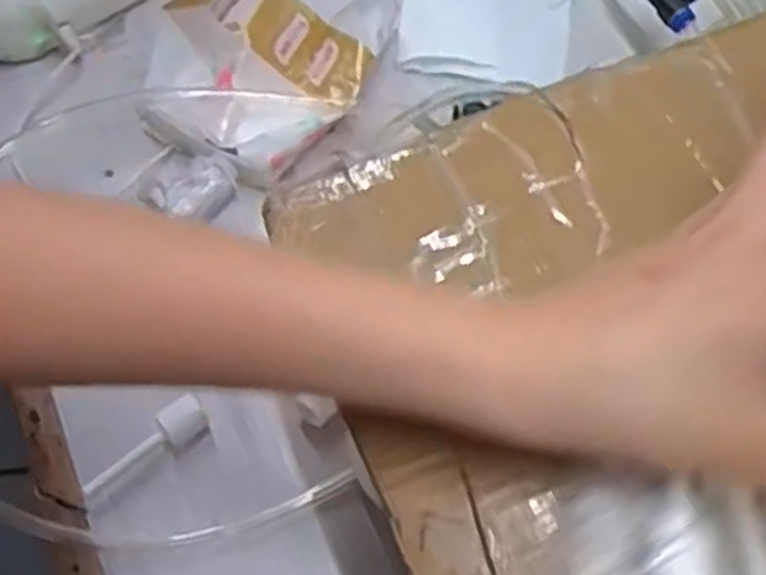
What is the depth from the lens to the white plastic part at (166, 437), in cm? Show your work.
Opposite edges: (83, 488), (204, 408)
Actual span across the view ≈ 6.8 cm
Span in pixels = √((204 - 83)² + (488 - 408)²) = 145 px
Focal length ≈ 870 px
Depth = focal length · actual span / span in pixels = 870 · 6.8 / 145 = 40.8 cm
